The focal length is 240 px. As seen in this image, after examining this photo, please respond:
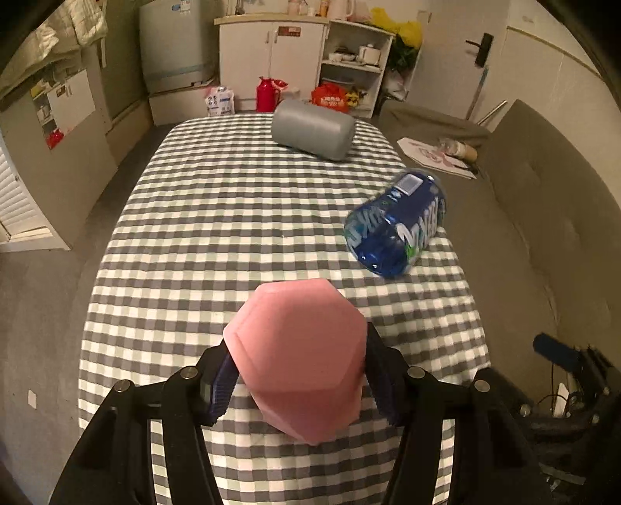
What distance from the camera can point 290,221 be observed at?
0.242m

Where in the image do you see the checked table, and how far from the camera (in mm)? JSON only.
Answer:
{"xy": [217, 217], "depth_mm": 235}

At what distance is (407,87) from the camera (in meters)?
1.503

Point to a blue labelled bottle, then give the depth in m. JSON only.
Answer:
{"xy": [396, 225], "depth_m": 0.163}

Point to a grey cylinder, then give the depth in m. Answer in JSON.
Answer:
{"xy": [312, 128], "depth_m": 0.269}

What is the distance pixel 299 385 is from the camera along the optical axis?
0.250 ft

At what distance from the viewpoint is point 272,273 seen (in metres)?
0.206

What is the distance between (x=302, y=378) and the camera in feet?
0.253

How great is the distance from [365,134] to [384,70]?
1795 millimetres

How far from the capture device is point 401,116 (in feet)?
2.519

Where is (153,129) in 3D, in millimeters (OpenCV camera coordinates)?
(-1135, -1038, 1345)

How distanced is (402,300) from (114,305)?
0.268 m

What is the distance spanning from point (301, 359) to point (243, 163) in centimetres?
28.1

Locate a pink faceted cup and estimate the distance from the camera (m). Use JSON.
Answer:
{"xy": [300, 357], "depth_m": 0.081}

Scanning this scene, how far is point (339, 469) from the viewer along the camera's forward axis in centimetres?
12.4

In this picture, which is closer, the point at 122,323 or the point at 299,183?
the point at 122,323

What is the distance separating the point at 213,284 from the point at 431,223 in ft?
0.655

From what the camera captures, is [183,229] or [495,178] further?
[495,178]

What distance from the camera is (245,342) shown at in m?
0.085

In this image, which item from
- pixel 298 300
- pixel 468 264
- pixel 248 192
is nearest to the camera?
pixel 298 300

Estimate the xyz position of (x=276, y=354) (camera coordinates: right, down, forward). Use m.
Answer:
(-0.009, 0.032, 0.081)
